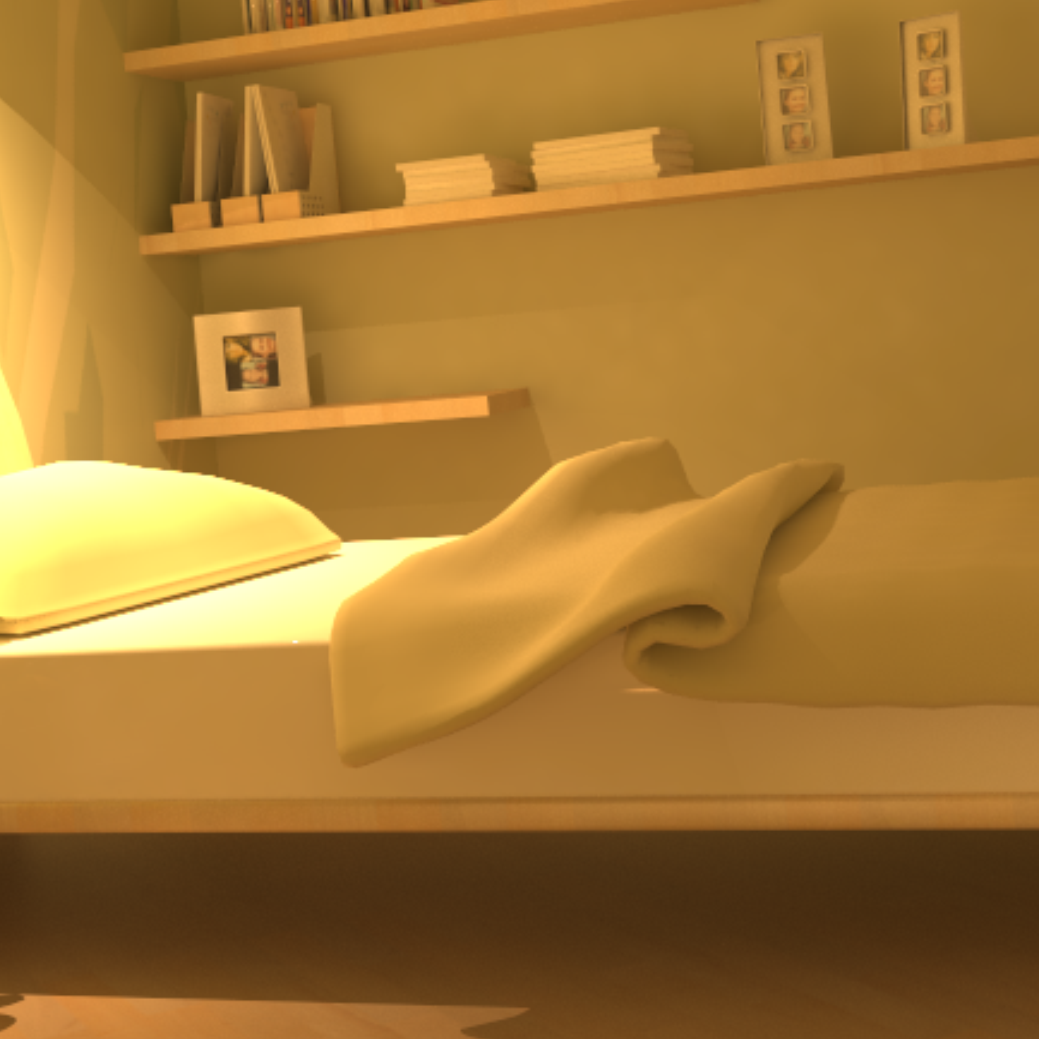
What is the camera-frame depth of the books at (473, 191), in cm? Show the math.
Opposite edges: (405, 196), (528, 188)
True size parallel to the image plane ≈ 26.2 cm
Apparent size = √((528 - 405)² + (196 - 188)²) = 123 px
Focal length ≈ 2130 px
Depth = focal length · true size / apparent size = 2130 · 26.2 / 123 = 453.7 cm
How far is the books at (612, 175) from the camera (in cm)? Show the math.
Opposite edges: (534, 179), (693, 171)
True size parallel to the image plane ≈ 32.8 cm
Apparent size = √((693 - 534)² + (179 - 171)²) = 159 px
Depth = focal length · true size / apparent size = 2130 · 32.8 / 159 = 439.4 cm
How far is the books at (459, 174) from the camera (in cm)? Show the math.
Opposite edges: (401, 172), (529, 177)
True size parallel to the image plane ≈ 27.0 cm
Apparent size = √((529 - 401)² + (177 - 172)²) = 128 px
Depth = focal length · true size / apparent size = 2130 · 27.0 / 128 = 449.3 cm
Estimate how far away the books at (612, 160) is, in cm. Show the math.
Opposite edges: (533, 171), (692, 158)
True size parallel to the image plane ≈ 32.8 cm
Apparent size = √((692 - 533)² + (171 - 158)²) = 160 px
Depth = focal length · true size / apparent size = 2130 · 32.8 / 160 = 436.6 cm
